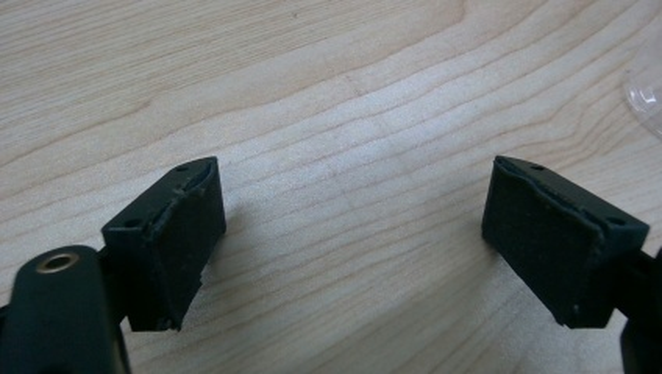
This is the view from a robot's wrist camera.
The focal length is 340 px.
Distance between the spot at pixel (136, 150) and the spot at pixel (639, 279) please
Measure in centimeters. Digits only. 13.1
How far is the spot at pixel (32, 159) located from the spot at pixel (141, 136) (centimeters)? Digits only. 3.4
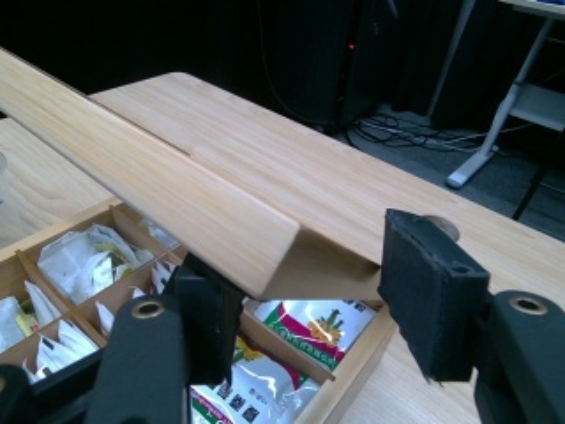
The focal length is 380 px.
Distance between the spot at pixel (203, 140) and the spot at pixel (447, 55) please
Measure in centimeters. Digits only. 189.0
How far is the spot at pixel (253, 140) located from the spot at pixel (248, 322) (centimeters)? Digits only. 35.3
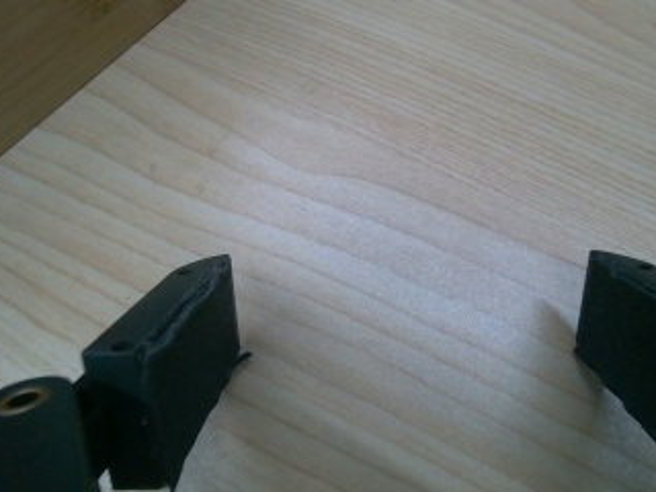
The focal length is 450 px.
Distance between the spot at pixel (575, 408) and the spot at pixel (158, 50) please
Measure in centimeters. Digits only. 15.9
How far is the spot at pixel (255, 150) located from the spot at pixel (515, 320) (centimeters)? Digits only. 8.3
